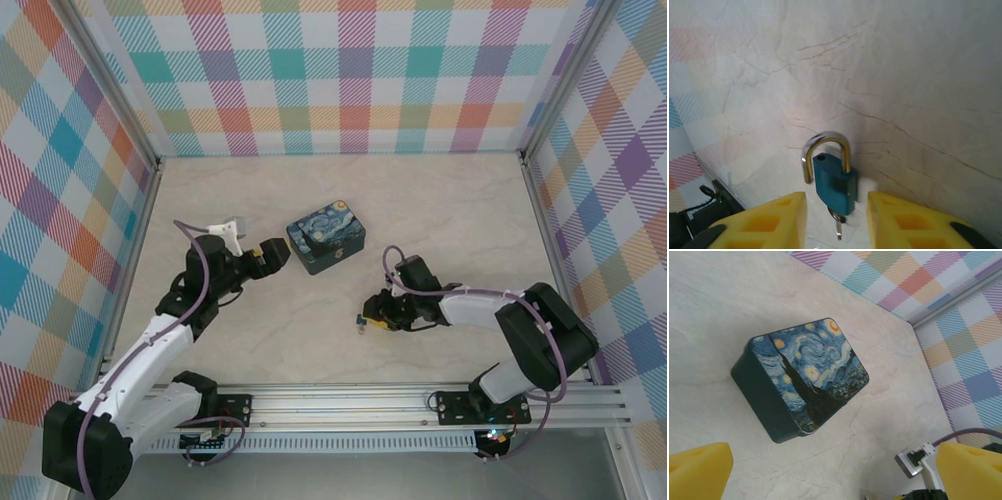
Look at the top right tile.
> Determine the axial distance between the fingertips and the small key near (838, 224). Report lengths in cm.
1.9 centimeters
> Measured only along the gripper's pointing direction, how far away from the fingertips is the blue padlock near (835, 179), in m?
0.006 meters
